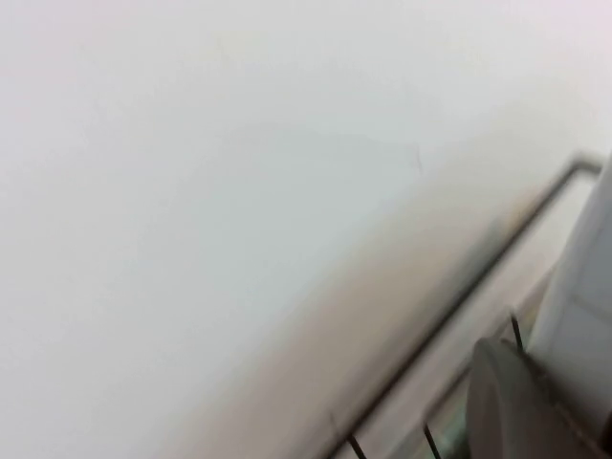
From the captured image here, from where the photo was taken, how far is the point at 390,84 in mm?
307

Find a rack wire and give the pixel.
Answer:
(550, 196)

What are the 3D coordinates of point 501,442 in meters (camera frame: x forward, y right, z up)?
(0.076, 0.025, -0.027)

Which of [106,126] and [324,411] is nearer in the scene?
[106,126]

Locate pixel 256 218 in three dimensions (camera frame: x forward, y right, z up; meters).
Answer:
(0.286, -0.025, 0.008)

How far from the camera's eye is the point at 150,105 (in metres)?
0.240

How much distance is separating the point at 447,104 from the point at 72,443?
0.260 meters

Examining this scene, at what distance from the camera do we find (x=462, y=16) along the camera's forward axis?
0.321 m

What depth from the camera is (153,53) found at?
0.765ft

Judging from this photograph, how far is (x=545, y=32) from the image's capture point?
36.0 cm

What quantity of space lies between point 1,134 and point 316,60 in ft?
0.461

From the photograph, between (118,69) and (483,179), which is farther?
(483,179)

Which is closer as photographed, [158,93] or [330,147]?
[158,93]

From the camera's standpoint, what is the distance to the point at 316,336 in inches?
13.16

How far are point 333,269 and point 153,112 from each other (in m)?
0.135

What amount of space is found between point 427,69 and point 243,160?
0.120 metres

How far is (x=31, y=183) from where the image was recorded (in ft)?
0.719

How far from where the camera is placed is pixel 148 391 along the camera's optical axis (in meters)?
0.279
